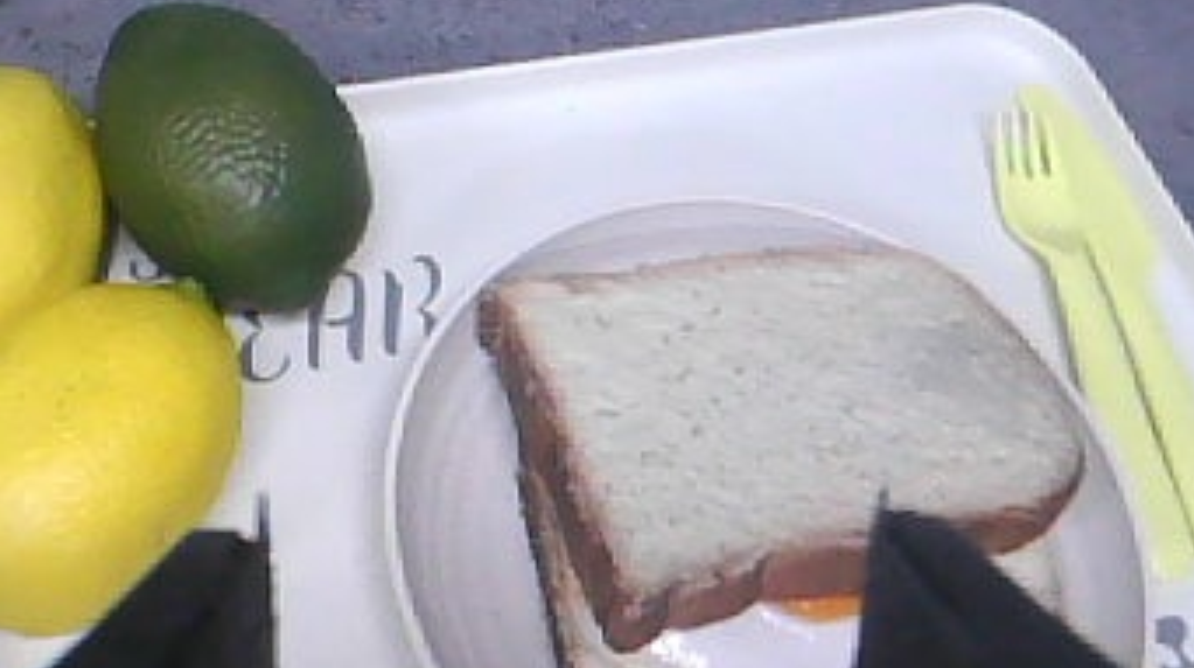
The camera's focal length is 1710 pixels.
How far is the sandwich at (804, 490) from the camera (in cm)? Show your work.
Actual size: about 13.9 cm
Endpoints: (534, 551), (1077, 429)
Size in pixels = sqrt((1077 - 534)^2 + (551 - 429)^2) = 557 px
Distance = focal length * actual size / size in pixels = 1710 * 13.9 / 557 = 42.7 cm
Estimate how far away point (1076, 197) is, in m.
0.532
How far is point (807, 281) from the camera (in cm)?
45.6
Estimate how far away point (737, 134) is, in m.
0.523
